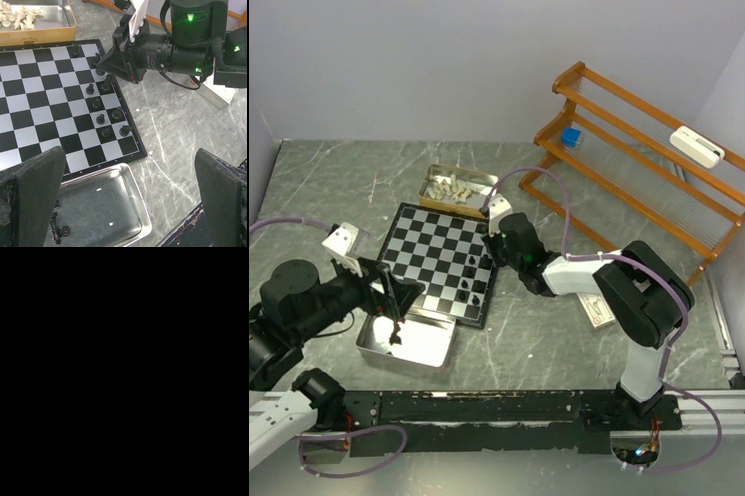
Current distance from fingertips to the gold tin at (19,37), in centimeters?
38.2 centimeters.
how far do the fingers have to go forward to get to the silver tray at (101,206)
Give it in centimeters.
4.6 centimeters.
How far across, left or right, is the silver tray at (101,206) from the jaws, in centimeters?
Left: 5.5 centimeters.
